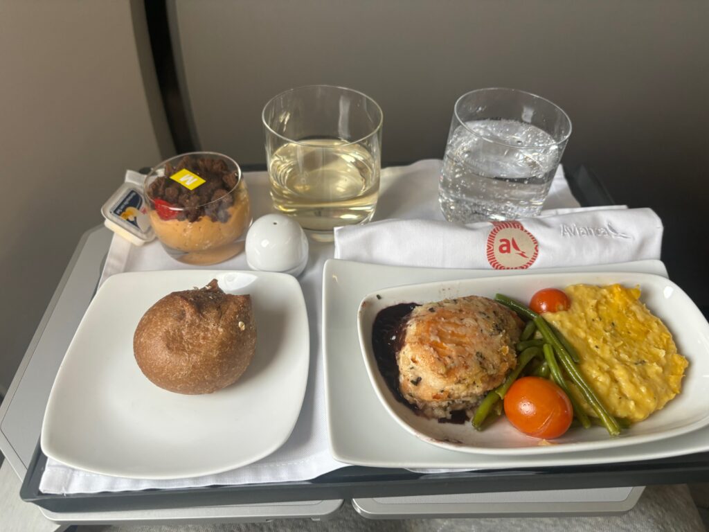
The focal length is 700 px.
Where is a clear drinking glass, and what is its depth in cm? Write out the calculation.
Position in the image: (324, 154)
Edges: (314, 85), (331, 230)
Apparent size = √((331 - 314)² + (230 - 85)²) = 146 px
Physical size ≈ 10.1 cm
Depth = focal length × physical size / apparent size = 700 × 10.1 / 146 = 48.4 cm
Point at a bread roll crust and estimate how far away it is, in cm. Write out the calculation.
Position in the image: (196, 341)
Edges: (136, 360), (254, 321)
Apparent size = √((254 - 136)² + (360 - 321)²) = 124 px
Physical size ≈ 6.9 cm
Depth = focal length × physical size / apparent size = 700 × 6.9 / 124 = 39.0 cm
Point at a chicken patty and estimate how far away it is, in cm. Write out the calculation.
Position in the image: (455, 354)
Edges: (406, 400), (505, 307)
Apparent size = √((505 - 406)² + (400 - 307)²) = 136 px
Physical size ≈ 7.5 cm
Depth = focal length × physical size / apparent size = 700 × 7.5 / 136 = 38.6 cm
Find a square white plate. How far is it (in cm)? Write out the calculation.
Position in the image: (159, 417)
Edges: (42, 423), (308, 347)
Apparent size = √((308 - 42)² + (423 - 347)²) = 277 px
Physical size ≈ 15.7 cm
Depth = focal length × physical size / apparent size = 700 × 15.7 / 277 = 39.7 cm
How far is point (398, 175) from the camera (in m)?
0.560
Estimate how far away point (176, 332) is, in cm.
39.2
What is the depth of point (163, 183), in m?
0.454
